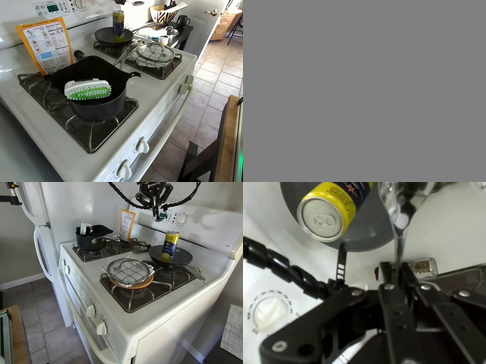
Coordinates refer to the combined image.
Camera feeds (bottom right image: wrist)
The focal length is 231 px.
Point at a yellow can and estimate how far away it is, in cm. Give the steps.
Position in the image: (340, 199)
Edge pixels: (317, 185), (358, 210)
Size in the image = sqrt((358 - 317)^2 + (210 - 185)^2) = 48 px
Actual size ≈ 5.5 cm
Depth = focal length * actual size / size in the image = 231 * 5.5 / 48 = 26.5 cm
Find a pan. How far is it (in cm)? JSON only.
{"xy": [378, 222], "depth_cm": 37.8}
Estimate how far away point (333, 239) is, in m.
0.26
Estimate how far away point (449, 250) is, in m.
0.43
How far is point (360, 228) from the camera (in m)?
0.39
